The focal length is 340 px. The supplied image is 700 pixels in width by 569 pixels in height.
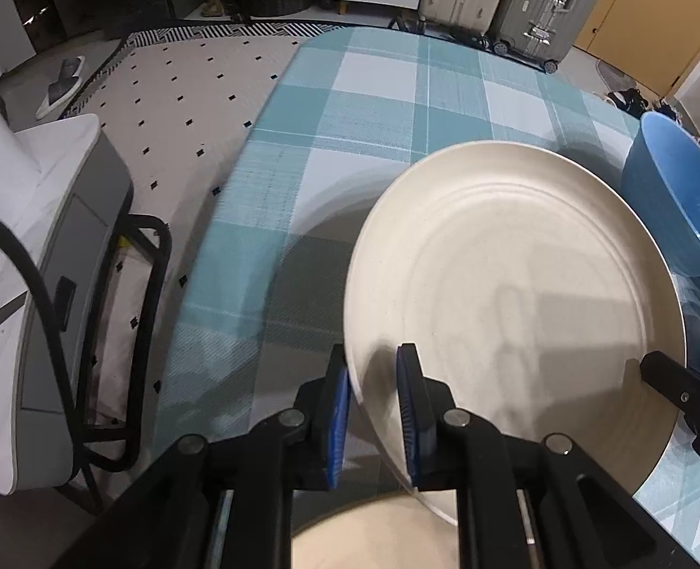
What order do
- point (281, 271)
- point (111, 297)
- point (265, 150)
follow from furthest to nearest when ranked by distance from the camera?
point (111, 297) → point (265, 150) → point (281, 271)

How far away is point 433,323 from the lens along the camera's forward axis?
0.459 feet

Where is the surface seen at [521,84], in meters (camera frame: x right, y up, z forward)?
(0.190, 0.224, 0.290)

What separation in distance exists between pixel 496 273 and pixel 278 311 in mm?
123

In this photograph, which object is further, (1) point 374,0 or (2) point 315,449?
(1) point 374,0

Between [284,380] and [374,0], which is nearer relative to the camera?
[284,380]

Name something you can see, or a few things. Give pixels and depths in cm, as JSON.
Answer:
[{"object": "teal checked tablecloth", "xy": [378, 122], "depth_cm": 24.9}, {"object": "cream plate", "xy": [514, 280], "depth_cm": 15.2}]

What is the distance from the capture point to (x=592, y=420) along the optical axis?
126 millimetres

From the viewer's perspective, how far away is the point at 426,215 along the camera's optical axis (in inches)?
5.91

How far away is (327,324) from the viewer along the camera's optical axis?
193 millimetres

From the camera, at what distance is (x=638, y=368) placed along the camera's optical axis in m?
0.132

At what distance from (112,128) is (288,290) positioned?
1086mm

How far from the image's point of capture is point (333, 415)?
79 mm

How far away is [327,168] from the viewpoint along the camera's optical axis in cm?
23.1

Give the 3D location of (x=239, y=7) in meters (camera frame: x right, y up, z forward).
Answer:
(-0.517, 1.189, 1.025)

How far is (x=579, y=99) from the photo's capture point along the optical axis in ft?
0.970

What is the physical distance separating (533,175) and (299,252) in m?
0.149

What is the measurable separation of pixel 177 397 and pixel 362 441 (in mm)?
111
